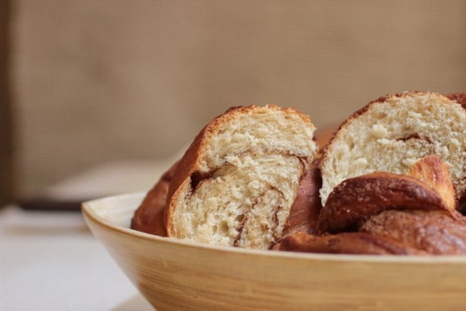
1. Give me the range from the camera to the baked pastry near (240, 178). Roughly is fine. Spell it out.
Fifty-six centimetres.
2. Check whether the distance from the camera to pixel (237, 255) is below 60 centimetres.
Yes.
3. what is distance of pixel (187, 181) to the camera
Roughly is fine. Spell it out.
Fifty-four centimetres.
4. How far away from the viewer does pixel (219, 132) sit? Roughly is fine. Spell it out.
Fifty-five centimetres.
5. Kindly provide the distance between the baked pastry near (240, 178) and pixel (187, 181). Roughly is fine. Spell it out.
Four centimetres.
